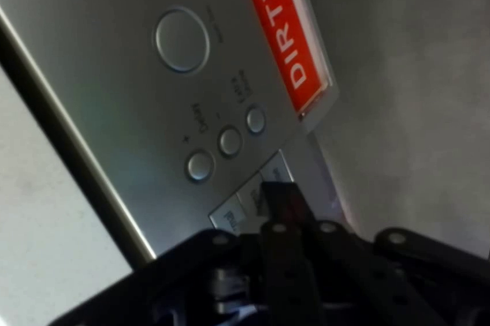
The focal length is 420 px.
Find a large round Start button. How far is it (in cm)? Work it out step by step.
Location: (181, 36)
Edges: (169, 11), (193, 69)
Apparent span = √((193 − 169)² + (69 − 11)²) = 63 px
Physical span ≈ 2.1 cm
Distance from the camera = focal length × physical span ÷ apparent span = 420 × 2.1 ÷ 63 = 14.0 cm
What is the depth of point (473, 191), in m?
0.922
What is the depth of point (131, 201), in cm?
13.8
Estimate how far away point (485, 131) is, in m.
0.840
